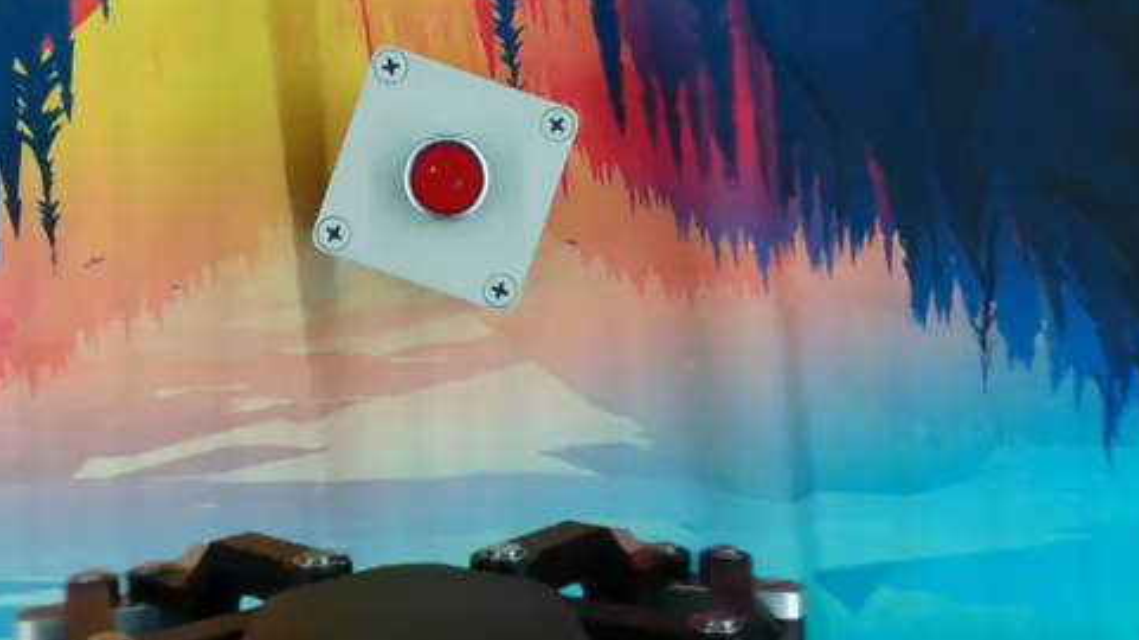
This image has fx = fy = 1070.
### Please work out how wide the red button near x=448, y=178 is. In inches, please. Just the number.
1.0

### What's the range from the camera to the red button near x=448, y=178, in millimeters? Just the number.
349

